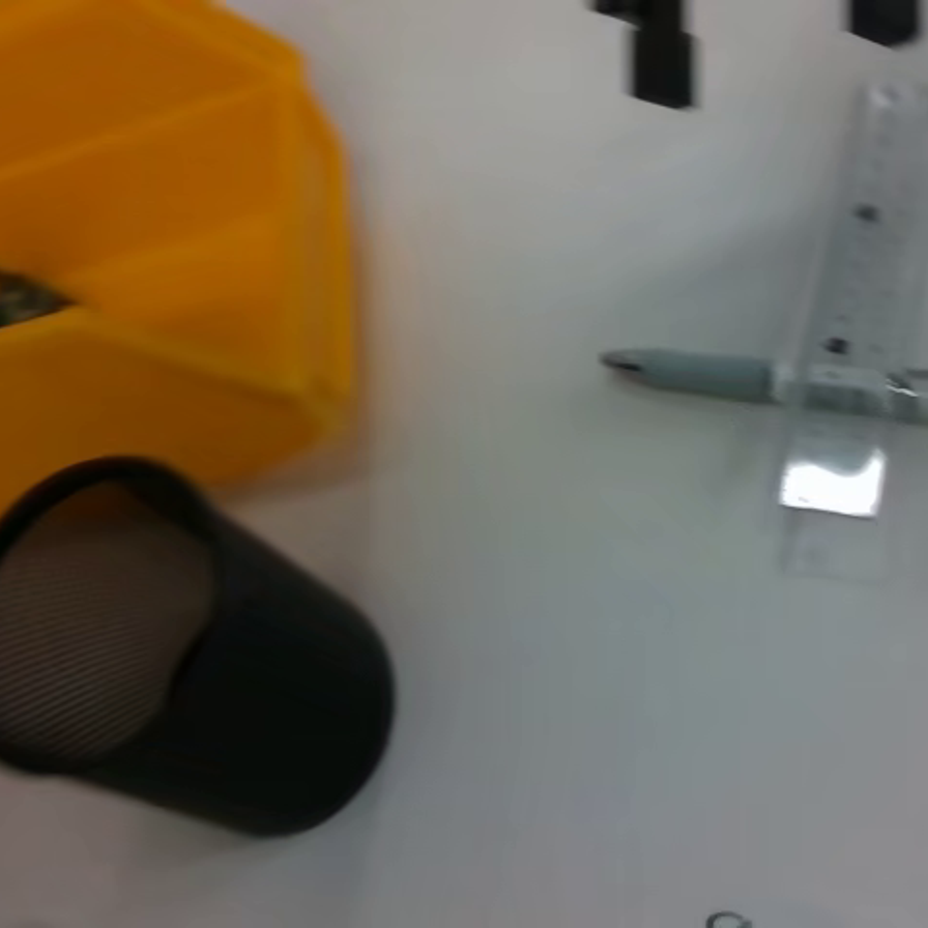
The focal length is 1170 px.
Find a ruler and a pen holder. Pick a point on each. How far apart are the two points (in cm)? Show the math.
Ruler: at (870, 232), depth ~ 36.3 cm
Pen holder: at (244, 718), depth ~ 29.7 cm
Gap across the image ~ 22.5 cm
Depth gap = 36.3 - 29.7 = 6.6 cm
Straight-line distance = sqrt(gap across the image**2 + depth gap**2) = sqrt(22.5**2 + 6.6**2) = 23.4 cm
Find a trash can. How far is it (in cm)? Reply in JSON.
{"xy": [147, 370], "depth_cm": 33.5}
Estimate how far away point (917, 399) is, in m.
0.333
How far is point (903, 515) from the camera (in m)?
0.329
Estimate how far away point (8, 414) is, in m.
0.358
